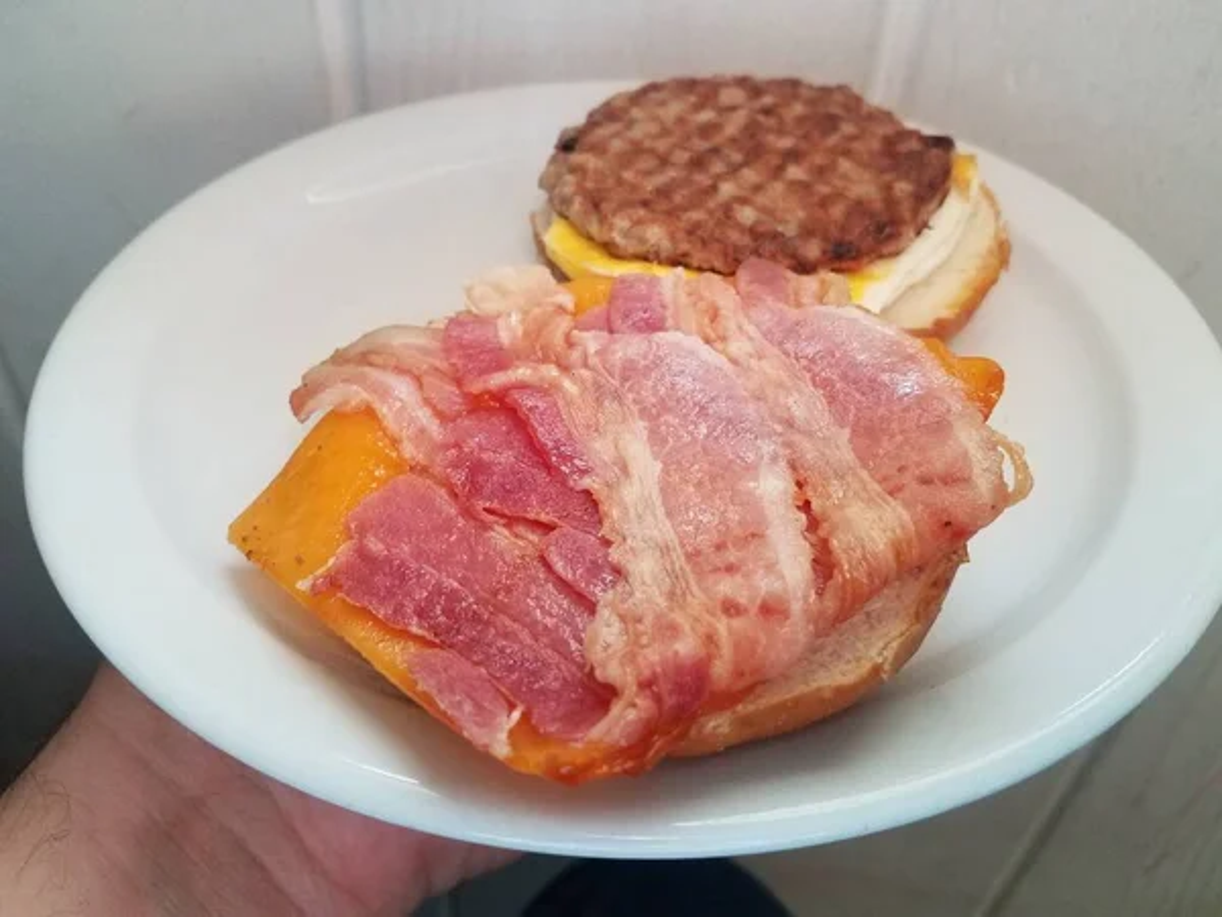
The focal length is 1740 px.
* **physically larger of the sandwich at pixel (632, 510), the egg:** the sandwich
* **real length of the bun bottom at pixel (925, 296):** 0.104 meters
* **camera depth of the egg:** 0.381 meters
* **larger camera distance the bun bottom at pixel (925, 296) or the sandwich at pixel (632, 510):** the bun bottom
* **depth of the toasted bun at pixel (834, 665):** 0.302 meters
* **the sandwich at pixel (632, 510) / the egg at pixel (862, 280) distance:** 0.110 meters
